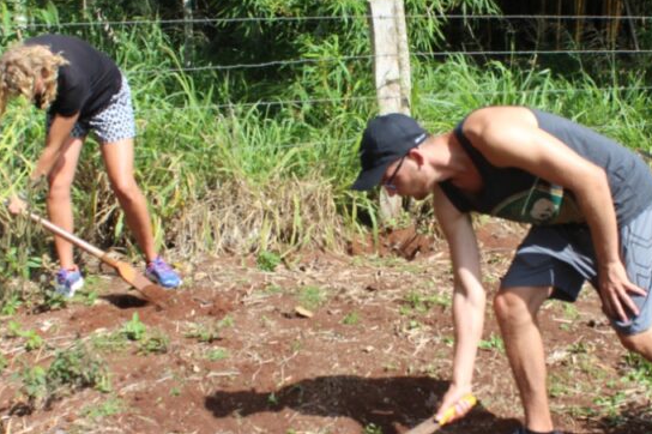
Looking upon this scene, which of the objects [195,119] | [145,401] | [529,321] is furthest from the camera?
[195,119]

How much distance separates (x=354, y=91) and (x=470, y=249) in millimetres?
3117

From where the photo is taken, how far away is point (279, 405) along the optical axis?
377 cm

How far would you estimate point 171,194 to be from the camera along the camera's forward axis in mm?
5491

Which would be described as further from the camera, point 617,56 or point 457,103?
point 617,56

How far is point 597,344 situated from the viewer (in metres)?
4.32

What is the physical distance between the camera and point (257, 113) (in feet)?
20.8

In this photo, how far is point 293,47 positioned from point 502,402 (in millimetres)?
3821

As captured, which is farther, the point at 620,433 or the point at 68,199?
the point at 68,199

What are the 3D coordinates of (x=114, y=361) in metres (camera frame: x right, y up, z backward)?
(-0.83, -0.57, -4.15)

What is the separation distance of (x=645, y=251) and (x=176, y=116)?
10.9 feet

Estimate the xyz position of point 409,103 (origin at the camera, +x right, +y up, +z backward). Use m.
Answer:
(0.48, 0.65, -5.86)

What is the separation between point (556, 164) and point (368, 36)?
12.3ft

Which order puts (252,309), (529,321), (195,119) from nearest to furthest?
(529,321) < (252,309) < (195,119)

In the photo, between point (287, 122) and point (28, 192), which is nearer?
point (28, 192)

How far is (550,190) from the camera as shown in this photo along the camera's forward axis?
2.98m

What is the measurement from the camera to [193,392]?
3879mm

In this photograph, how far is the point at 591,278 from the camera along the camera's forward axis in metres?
3.16

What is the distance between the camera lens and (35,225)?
4193mm

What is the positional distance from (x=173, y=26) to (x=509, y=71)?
2.64 m

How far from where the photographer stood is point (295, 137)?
6.20 meters

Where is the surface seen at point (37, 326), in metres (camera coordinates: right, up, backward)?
(-1.26, -0.48, -4.63)

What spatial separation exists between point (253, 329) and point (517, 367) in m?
1.56
